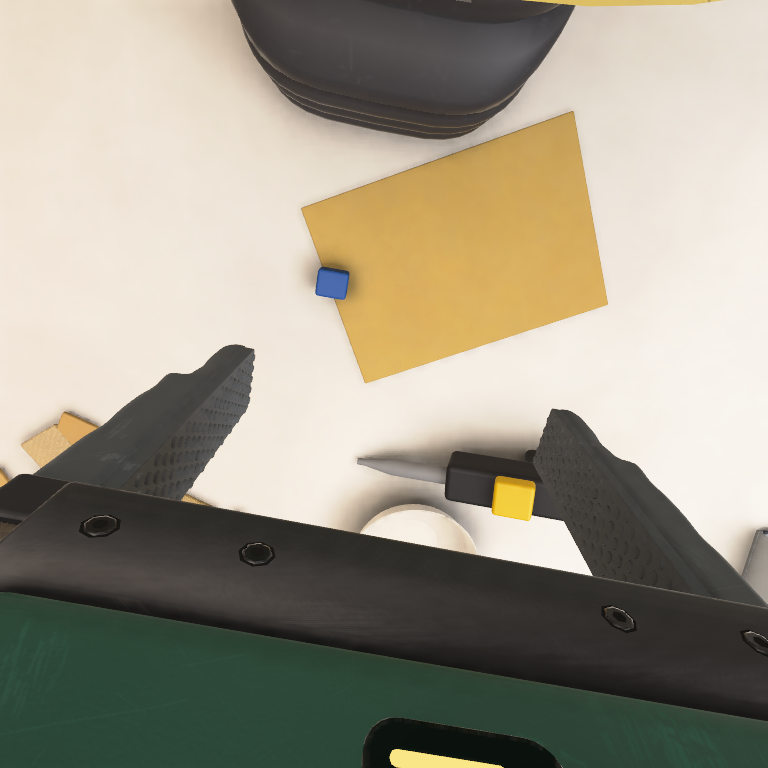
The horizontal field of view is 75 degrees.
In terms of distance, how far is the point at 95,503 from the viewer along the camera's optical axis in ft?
0.23

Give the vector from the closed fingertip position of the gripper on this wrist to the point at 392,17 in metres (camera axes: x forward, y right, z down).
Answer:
(0.216, 0.001, -0.306)

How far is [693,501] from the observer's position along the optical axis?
0.76 meters

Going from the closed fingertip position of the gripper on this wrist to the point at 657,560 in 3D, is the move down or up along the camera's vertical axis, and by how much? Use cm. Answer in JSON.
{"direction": "down", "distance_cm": 3.0}

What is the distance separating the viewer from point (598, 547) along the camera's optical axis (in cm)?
13.2

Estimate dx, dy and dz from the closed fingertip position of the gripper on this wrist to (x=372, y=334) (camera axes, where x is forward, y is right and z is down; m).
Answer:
(0.470, -0.021, -0.074)

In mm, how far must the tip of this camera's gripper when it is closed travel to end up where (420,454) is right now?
546

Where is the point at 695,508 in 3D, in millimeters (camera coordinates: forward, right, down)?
(767, 483, 193)

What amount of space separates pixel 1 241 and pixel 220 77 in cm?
33.6

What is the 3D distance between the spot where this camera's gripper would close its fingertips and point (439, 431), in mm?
533

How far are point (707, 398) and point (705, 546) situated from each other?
71.0cm

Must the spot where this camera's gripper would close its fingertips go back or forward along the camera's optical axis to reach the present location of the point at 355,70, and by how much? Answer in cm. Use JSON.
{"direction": "forward", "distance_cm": 24.4}

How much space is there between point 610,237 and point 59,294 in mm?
705

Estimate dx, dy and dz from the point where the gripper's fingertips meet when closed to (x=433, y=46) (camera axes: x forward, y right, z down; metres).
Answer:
(0.228, 0.036, -0.291)

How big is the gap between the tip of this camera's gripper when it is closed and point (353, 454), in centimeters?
54.3

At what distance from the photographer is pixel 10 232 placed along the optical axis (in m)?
0.60

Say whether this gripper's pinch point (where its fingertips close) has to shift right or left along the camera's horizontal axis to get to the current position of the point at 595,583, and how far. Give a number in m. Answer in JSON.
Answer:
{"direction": "right", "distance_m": 0.026}

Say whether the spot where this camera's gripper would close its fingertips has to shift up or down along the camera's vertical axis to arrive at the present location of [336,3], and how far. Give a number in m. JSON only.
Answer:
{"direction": "up", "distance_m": 0.314}

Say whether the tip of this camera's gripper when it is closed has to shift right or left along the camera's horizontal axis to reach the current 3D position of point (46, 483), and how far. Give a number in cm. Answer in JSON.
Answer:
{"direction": "left", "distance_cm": 6.3}

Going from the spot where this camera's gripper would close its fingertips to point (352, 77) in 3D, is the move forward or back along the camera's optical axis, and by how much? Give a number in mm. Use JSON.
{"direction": "forward", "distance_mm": 248}
